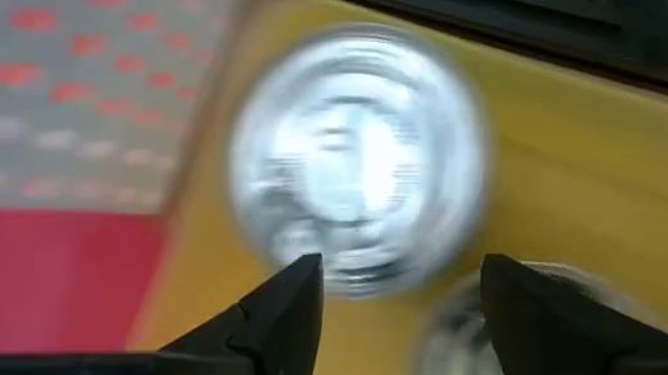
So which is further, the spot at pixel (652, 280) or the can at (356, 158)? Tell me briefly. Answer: The spot at pixel (652, 280), I'd say.
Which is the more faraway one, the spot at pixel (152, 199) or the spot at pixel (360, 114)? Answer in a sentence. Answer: The spot at pixel (152, 199) is the farther one.
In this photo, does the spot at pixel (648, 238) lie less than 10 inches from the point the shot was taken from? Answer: yes
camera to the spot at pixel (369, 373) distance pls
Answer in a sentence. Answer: The depth is 7.3 inches.
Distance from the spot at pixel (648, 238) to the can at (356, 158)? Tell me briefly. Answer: ~5.1 inches
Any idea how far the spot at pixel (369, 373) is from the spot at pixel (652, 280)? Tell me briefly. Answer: Just about 4.9 inches.
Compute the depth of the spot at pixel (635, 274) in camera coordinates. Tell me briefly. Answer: Roughly 6.1 inches from the viewpoint.
